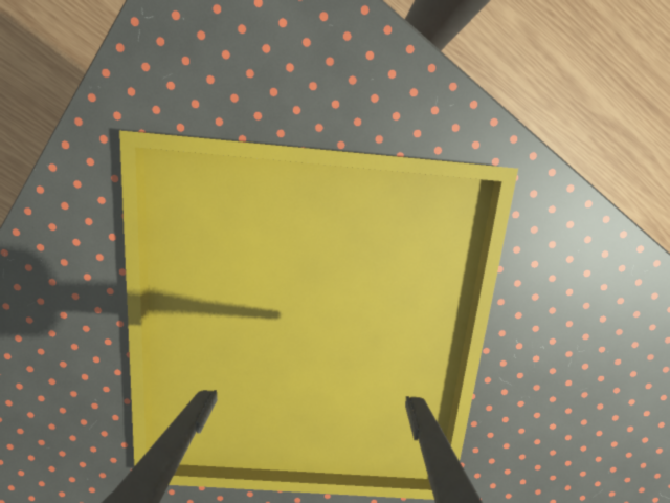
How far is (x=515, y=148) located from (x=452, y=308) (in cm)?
10.2

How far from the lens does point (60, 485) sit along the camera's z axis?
0.253 metres

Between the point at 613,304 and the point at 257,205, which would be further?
the point at 613,304

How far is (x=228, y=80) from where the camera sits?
7.69 inches

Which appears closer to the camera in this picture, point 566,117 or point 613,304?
point 613,304

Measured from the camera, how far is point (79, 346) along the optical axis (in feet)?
0.752

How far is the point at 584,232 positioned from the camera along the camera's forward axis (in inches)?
8.62

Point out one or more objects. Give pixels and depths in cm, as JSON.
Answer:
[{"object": "tray", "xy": [306, 307], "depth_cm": 22.3}]

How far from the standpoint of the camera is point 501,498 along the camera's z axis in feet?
0.866

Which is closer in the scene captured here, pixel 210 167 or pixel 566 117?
pixel 210 167

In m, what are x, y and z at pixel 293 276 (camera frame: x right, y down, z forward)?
(-0.025, 0.015, 0.218)

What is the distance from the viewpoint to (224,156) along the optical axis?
0.201m

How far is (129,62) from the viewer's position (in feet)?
0.631

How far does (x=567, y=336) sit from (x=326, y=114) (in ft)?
0.687

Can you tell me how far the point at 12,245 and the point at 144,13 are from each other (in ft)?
0.510

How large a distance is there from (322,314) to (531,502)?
0.216 m

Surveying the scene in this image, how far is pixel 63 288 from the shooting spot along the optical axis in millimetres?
220

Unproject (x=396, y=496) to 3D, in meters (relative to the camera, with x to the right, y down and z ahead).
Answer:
(0.042, 0.168, 0.246)
